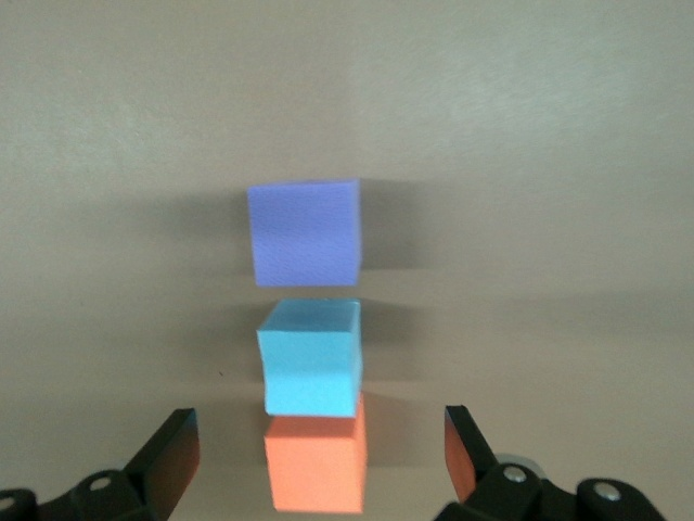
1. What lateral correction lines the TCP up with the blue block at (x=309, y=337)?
left 12 millimeters
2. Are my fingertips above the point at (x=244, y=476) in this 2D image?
yes
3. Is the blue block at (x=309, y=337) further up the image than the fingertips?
yes
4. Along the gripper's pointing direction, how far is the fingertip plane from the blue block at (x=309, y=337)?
roughly 87 millimeters
